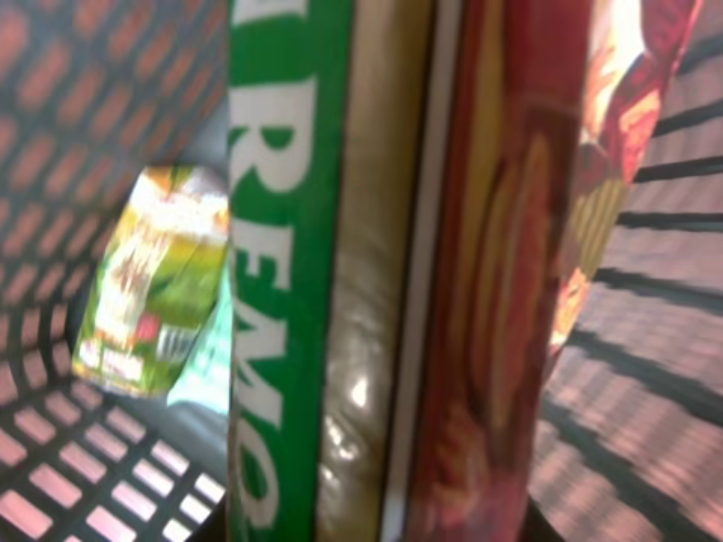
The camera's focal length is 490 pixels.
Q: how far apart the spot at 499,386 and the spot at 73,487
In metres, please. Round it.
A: 0.27
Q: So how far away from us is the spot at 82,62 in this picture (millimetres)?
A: 197
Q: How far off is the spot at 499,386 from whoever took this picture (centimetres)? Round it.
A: 6
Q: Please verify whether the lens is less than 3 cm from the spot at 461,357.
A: No
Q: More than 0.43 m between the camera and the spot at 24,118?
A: No
